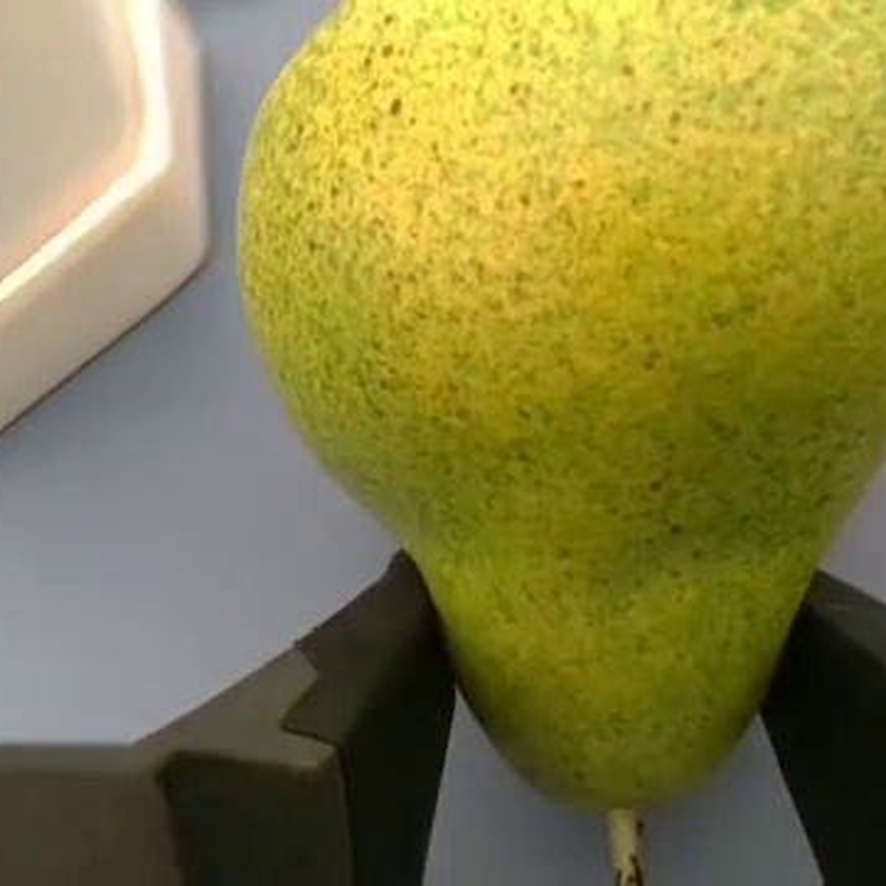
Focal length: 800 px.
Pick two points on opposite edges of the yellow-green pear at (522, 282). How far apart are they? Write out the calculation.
True size: about 6.5 cm
Edge pixels: (255, 127), (868, 484)
Size in the image = sqrt((868 - 255)^2 + (484 - 127)^2) = 709 px
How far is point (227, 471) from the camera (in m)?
0.137
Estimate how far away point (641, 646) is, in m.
0.078
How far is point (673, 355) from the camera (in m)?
0.062
